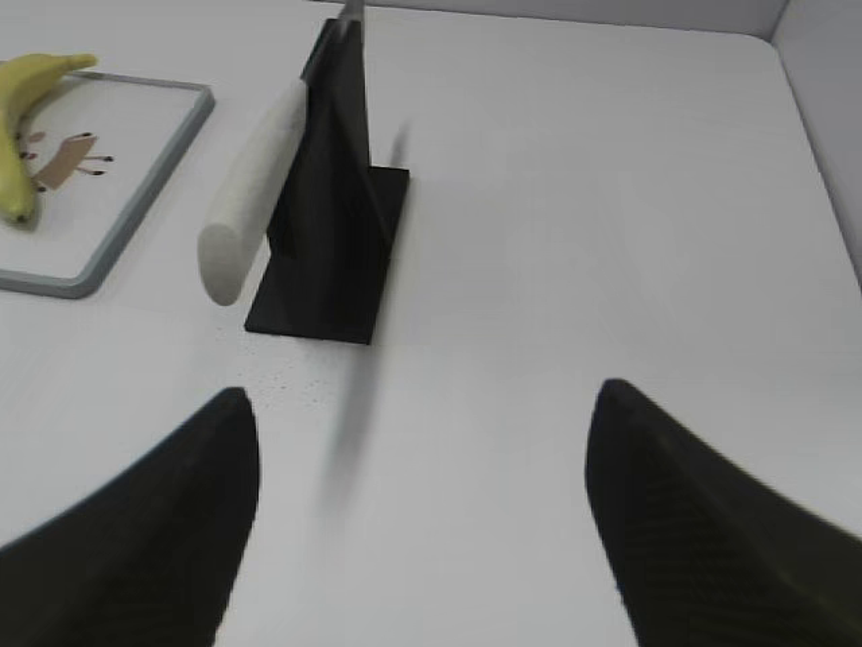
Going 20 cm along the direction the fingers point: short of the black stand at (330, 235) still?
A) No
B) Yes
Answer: B
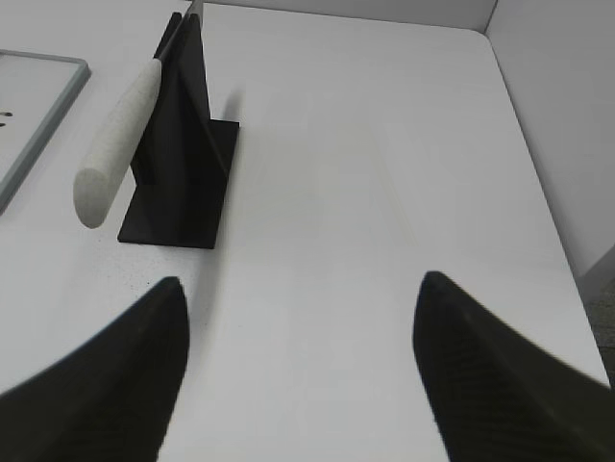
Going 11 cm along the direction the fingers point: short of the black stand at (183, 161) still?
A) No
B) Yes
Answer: B
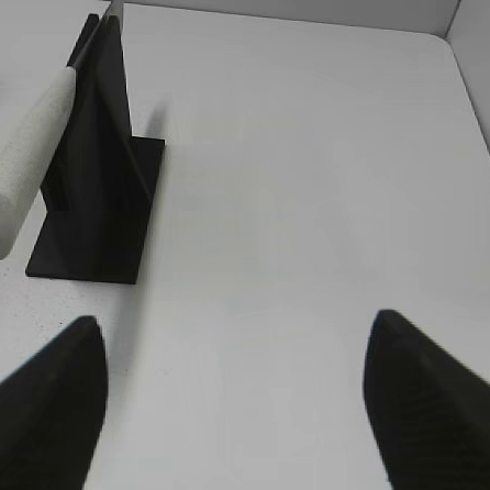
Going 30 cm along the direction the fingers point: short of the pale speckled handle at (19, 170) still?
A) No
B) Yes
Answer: A
